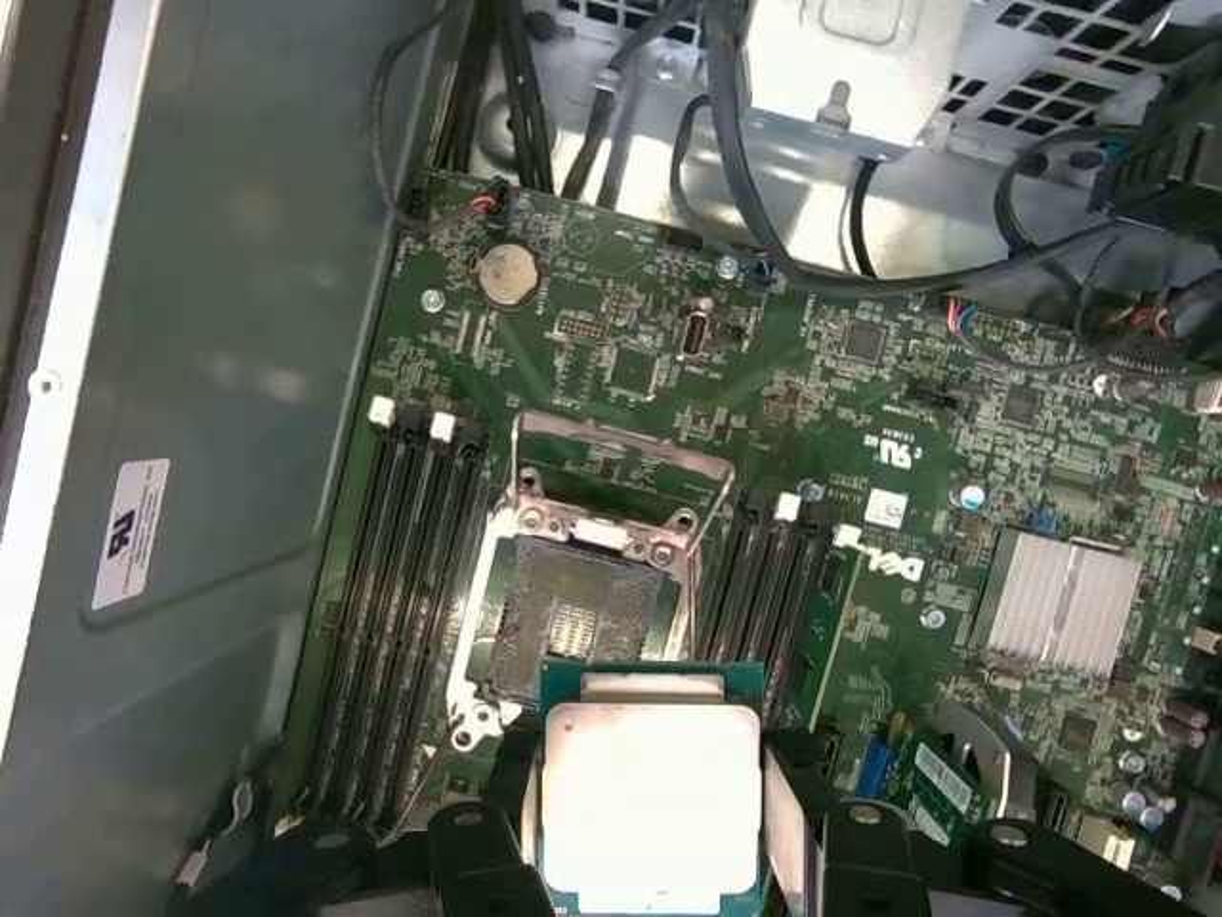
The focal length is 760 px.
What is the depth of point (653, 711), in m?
0.15
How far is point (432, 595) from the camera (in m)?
0.27
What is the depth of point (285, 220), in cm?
18.3
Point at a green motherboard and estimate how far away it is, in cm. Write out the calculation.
Position in the image: (940, 467)
Edges: (340, 486), (1182, 668)
Span in pixels = sqrt((1182 - 340)^2 + (668 - 486)^2) = 861 px
True span ≈ 30.4 cm
Distance = focal length * true span / span in pixels = 760 * 30.4 / 861 = 26.8 cm
